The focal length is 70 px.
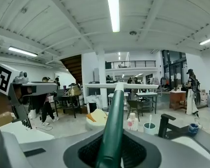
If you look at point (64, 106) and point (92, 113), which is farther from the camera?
point (64, 106)

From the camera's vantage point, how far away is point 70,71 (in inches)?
174.18

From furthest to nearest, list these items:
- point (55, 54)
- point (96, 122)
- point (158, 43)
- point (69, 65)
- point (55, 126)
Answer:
1. point (69, 65)
2. point (55, 54)
3. point (158, 43)
4. point (55, 126)
5. point (96, 122)

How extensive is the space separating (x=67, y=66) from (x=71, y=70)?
1.084ft

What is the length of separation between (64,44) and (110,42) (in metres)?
1.888

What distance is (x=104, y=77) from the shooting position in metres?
2.901

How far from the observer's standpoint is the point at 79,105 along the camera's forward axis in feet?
10.154

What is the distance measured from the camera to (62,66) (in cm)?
477.1

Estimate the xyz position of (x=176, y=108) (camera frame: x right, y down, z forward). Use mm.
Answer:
(2947, 949, 2135)

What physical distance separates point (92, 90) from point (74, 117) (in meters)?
1.363

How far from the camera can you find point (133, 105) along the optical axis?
2.114 m

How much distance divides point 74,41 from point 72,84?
2.357m

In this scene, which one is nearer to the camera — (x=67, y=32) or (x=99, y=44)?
(x=67, y=32)

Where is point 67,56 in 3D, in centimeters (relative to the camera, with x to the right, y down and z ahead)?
(-181.7, -133.2, 332.8)

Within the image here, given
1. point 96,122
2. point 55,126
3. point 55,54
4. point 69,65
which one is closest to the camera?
point 96,122

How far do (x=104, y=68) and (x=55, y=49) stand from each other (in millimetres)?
2427

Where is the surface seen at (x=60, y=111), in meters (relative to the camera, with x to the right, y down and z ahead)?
(-2.210, 1.293, 3.221)

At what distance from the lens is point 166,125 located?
0.338 m

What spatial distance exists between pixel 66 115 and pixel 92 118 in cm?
177.9

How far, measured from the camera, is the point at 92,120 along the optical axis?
71.13 inches

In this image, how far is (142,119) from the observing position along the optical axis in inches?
79.19

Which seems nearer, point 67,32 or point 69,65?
point 67,32

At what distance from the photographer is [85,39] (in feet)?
7.500
